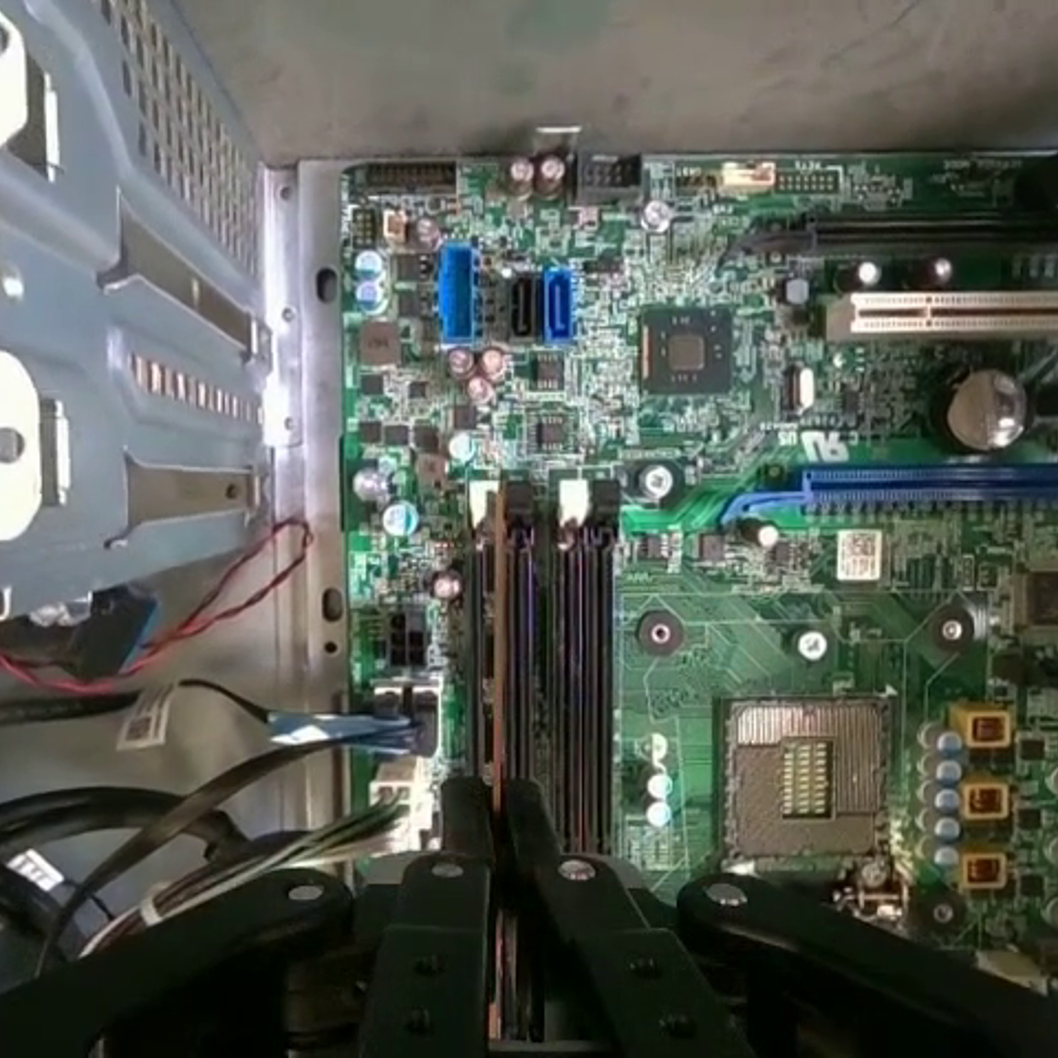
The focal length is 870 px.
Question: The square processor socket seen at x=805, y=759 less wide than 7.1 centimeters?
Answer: Yes

